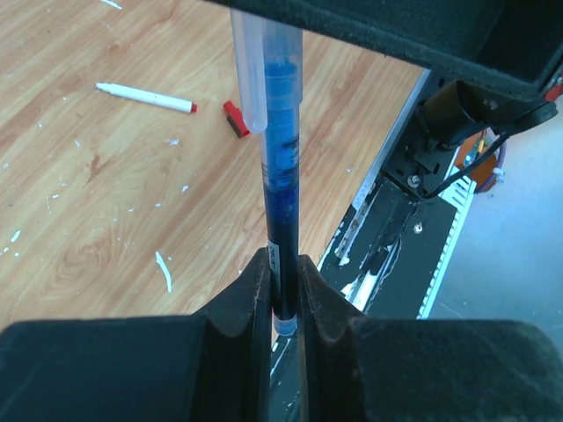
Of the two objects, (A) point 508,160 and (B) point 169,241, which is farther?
(A) point 508,160

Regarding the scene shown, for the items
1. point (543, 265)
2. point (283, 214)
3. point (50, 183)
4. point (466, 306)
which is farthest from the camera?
point (543, 265)

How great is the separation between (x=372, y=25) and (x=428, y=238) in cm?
33.5

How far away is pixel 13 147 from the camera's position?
257mm

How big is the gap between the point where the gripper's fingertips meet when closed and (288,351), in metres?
0.176

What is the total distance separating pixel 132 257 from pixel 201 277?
56 mm

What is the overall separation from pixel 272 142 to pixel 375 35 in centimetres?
3.4

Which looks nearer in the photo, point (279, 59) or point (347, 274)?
point (279, 59)

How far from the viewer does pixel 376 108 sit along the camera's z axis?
38.7cm

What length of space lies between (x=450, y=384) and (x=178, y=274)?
0.887 ft

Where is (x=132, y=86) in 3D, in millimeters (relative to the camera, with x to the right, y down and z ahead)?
(-135, -112, 298)

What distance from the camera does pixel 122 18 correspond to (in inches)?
12.14

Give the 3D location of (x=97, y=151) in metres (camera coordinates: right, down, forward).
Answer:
(-0.154, -0.051, 0.277)

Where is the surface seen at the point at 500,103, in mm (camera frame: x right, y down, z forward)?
(183, -95, 291)

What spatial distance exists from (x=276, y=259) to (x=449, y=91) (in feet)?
1.076

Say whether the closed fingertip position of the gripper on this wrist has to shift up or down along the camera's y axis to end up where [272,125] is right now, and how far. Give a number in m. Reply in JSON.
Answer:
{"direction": "up", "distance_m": 0.041}

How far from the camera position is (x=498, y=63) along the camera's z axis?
3.21 inches

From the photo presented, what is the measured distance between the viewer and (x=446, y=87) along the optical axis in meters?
0.359

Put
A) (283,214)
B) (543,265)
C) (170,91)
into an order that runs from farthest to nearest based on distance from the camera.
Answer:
(543,265)
(170,91)
(283,214)

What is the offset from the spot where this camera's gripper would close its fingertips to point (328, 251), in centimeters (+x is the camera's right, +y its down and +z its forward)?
(4.0, 1.7, 17.8)

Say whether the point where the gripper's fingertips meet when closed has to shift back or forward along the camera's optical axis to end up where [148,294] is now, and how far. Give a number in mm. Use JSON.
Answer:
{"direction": "forward", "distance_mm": 118}

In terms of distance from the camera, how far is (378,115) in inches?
15.16

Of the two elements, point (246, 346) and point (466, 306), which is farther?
point (466, 306)

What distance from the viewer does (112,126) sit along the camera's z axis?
28.5 cm

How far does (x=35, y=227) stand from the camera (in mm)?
251

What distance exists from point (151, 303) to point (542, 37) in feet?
0.897

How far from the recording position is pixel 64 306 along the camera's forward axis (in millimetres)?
247
